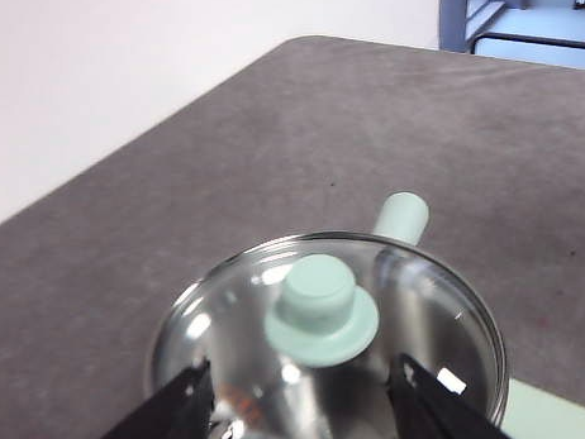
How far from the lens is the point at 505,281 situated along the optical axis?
475mm

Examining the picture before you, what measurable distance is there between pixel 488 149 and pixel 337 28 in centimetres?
52.5

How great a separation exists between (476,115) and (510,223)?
0.206 meters

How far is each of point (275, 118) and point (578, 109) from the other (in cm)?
36.3

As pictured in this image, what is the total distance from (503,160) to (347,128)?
0.187 meters

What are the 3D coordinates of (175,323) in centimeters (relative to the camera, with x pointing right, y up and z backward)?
(-5.7, -5.0, -27.8)

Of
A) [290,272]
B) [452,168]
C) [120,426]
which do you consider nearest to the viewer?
[120,426]

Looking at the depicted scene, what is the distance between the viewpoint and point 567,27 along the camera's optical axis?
2.655 metres

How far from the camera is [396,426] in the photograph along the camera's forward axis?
11.1 centimetres

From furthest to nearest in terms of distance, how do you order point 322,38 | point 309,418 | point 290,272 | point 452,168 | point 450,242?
1. point 322,38
2. point 452,168
3. point 450,242
4. point 309,418
5. point 290,272

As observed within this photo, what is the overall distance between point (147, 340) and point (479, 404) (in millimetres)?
296

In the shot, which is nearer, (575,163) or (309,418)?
(309,418)

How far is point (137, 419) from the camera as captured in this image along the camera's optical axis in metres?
0.093

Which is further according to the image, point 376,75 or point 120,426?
point 376,75

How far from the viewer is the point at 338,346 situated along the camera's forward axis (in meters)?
0.235

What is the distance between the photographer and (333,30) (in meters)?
1.051

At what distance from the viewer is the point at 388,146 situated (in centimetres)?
66.1

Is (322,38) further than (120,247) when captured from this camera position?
Yes

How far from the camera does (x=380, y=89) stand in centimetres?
77.2

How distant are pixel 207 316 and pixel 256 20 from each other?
2.234ft

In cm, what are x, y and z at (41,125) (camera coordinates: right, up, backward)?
(-27.1, 10.1, -63.2)

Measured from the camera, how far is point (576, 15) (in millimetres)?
2740

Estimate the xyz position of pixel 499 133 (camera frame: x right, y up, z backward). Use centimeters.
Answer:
(23.5, 9.8, -65.5)
